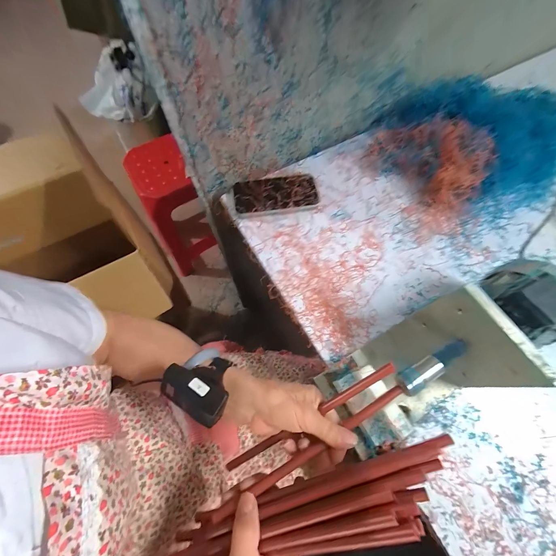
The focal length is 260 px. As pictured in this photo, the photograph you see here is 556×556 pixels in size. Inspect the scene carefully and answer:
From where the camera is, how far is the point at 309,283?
0.418 meters

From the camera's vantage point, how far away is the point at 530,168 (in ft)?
1.614

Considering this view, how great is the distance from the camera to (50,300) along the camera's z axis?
239mm

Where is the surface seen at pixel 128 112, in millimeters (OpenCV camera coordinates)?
(-680, -754, 1161)

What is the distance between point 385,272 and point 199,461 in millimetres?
418

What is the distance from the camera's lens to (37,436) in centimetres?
16.5

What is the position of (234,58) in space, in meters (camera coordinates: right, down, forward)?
(-0.056, -0.286, 0.332)

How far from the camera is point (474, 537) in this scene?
11.59 inches

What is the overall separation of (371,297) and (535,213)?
0.368m

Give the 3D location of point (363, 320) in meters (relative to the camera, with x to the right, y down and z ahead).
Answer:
(0.133, 0.066, 0.396)

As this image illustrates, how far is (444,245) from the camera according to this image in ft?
1.474

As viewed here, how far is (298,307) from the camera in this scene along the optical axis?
0.402m

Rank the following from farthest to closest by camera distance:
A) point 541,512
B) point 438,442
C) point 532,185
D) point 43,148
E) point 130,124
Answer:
point 130,124, point 43,148, point 532,185, point 541,512, point 438,442

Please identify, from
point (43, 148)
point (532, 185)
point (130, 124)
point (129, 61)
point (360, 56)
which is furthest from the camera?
point (130, 124)

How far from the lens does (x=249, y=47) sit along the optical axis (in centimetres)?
32.8

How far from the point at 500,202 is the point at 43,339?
69.5 cm

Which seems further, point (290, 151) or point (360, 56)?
point (290, 151)

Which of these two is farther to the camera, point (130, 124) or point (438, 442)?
point (130, 124)

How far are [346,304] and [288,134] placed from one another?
0.339 m

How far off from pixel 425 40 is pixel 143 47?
1.525 ft

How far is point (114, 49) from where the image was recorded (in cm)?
101.4

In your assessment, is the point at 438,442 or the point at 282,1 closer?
the point at 438,442

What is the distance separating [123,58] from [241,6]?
3.762ft
